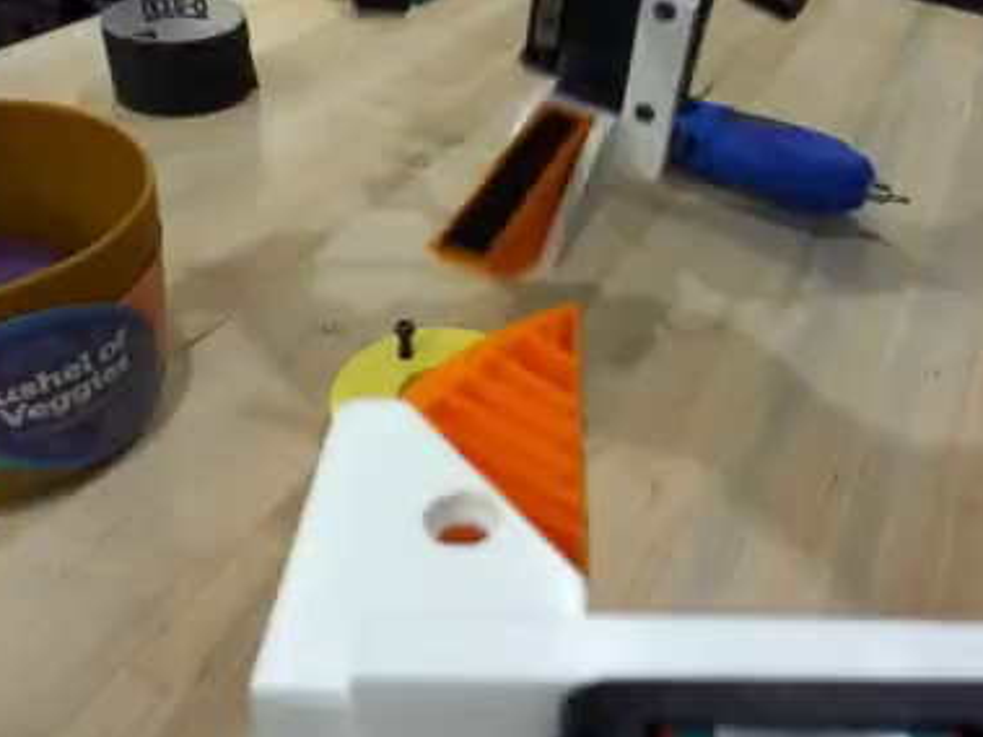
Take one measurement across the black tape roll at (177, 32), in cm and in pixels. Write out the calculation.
Physical size ≈ 8.3 cm
Opposite edges: (109, 66), (246, 40)
Size in pixels = √((246 - 109)² + (66 - 40)²) = 139 px
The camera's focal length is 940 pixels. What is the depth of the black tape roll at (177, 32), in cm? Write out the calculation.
Distance from the camera = focal length × physical size / size in pixels = 940 × 8.3 / 139 = 56.1 cm
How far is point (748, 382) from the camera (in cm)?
43.6
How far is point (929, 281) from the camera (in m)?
0.52
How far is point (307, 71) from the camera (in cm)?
66.6
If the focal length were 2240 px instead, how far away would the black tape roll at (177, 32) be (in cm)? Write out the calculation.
Distance from the camera = focal length × physical size / size in pixels = 2240 × 8.3 / 139 = 133.8 cm
